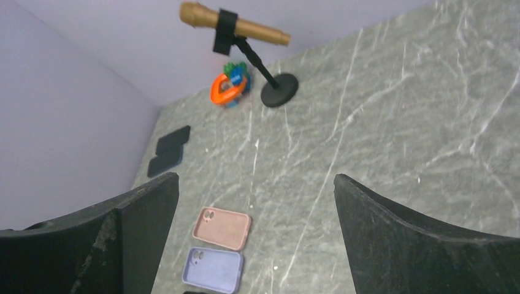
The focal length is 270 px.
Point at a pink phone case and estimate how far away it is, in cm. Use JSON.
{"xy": [222, 225], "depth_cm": 60.2}
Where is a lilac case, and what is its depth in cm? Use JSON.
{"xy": [211, 272], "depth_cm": 55.2}
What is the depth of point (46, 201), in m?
0.720
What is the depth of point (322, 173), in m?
0.531
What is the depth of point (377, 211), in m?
0.091
